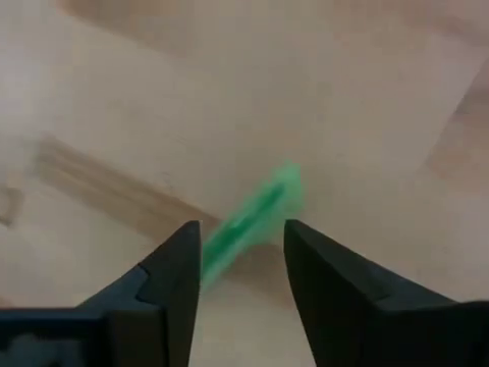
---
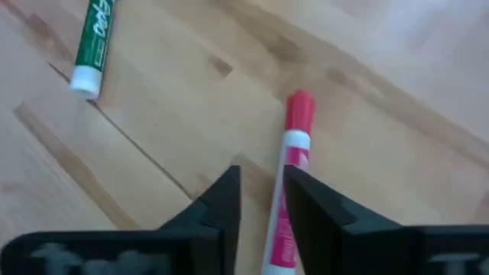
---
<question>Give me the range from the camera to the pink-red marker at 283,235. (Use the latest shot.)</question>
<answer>~5.3 inches</answer>
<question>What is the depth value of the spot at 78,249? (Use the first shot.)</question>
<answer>~4.9 inches</answer>
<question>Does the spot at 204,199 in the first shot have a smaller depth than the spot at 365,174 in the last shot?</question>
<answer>yes</answer>
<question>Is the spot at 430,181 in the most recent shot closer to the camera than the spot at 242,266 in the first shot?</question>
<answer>no</answer>
